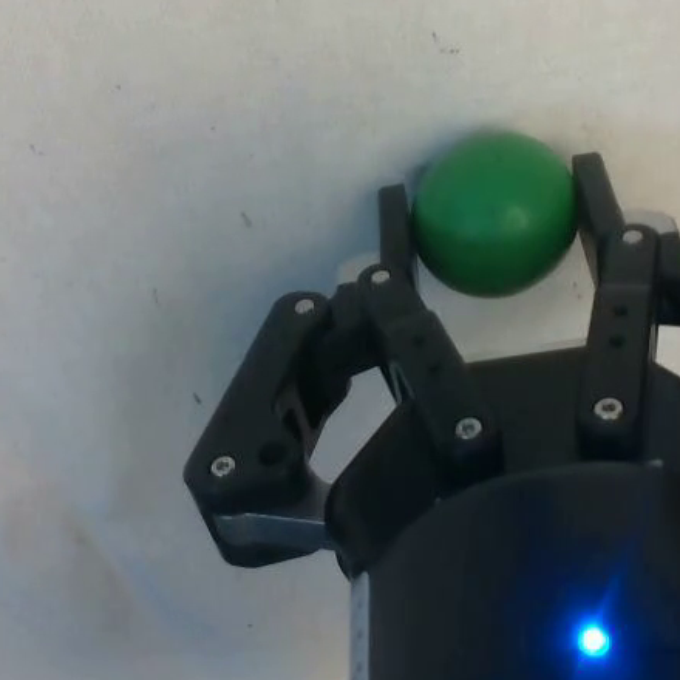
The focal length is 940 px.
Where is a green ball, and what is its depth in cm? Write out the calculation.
Location: (495, 204)
Endpoints: (435, 274), (554, 155)
Apparent size = √((554 − 435)² + (274 − 155)²) = 168 px
True size ≈ 4.2 cm
Distance from the camera = focal length × true size / apparent size = 940 × 4.2 / 168 = 23.5 cm
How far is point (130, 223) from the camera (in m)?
0.264
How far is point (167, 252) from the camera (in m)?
0.271
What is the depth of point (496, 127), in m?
0.256
